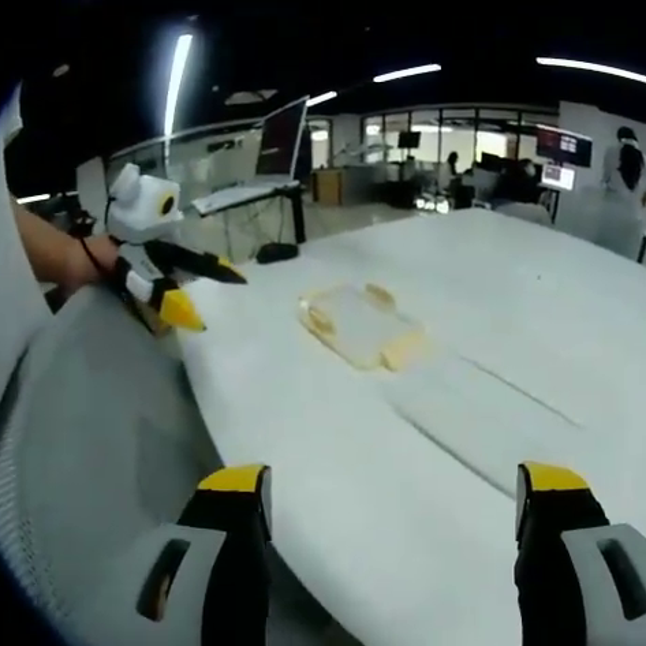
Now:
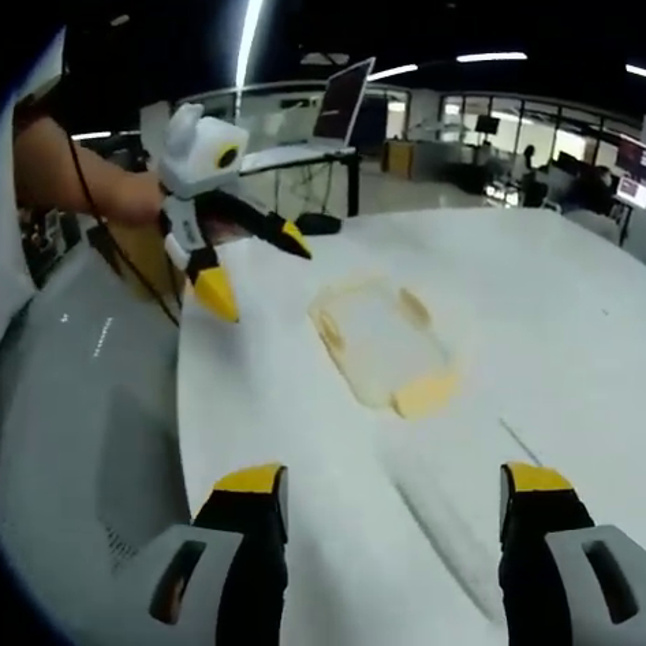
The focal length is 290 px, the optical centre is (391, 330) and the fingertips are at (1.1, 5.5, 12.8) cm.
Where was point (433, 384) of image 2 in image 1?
[411, 345]
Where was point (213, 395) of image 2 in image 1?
[229, 391]
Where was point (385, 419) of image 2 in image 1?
[380, 376]
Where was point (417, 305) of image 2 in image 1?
[381, 292]
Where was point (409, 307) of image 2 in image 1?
[374, 295]
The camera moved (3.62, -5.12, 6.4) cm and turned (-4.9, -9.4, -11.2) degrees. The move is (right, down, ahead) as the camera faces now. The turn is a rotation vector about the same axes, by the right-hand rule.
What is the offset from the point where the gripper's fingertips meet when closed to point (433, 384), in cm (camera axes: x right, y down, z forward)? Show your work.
Same point in image 1: (411, 345)
Lens distortion: small
Corrected for the turn = (411, 345) rotated by (4.9, 9.4, 11.2) degrees = (458, 329)
Disparity in y = 329 - 384 = -55 px
Pixels from centre = 329 - 330 = -1 px
Depth = (focal length × move down - pixels from centre × move ahead) / disparity = (290 × (-5.12) - (-1) × 6.4) / (-55) = (-1484.8 - (-6.4)) / (-55) = -1478.4 / (-55) = 26.9 cm
Right of the camera ≈ 4.0 cm
Down from the camera ≈ 5.1 cm
From the fingertips = (right, down, depth) - fingertips = (4.0, 5.1, 26.9) - (1.1, 5.5, 12.8) = (2.9, -0.4, 14.1) cm
Would the fingertips close on that exact spot? no
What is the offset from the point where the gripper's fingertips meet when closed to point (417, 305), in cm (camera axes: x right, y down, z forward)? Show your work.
Same point in image 1: (381, 292)
Lens distortion: small
Corrected for the turn = (381, 292) rotated by (4.9, 9.4, 11.2) degrees = (439, 269)
Disparity in y = 269 - 305 = -36 px
Pixels from centre = 269 - 330 = -61 px
Depth = (focal length × move down - pixels from centre × move ahead) / disparity = (290 × (-5.12) - (-61) × 6.4) / (-36) = (-1484.8 - (-390.4)) / (-36) = -1094.4 / (-36) = 30.4 cm
Right of the camera = (x - centre x) × depth / focal length = (417 - 391) × 30.4 / 290 = 2.7 cm
Down from the camera = (y - centre y) × depth / focal length = (305 - 330) × 30.4 / 290 = -2.6 cm
From the fingertips = (right, down, depth) - fingertips = (2.7, -2.6, 30.4) - (1.1, 5.5, 12.8) = (1.6, -8.1, 17.6) cm
Would the fingertips close on that exact spot? no
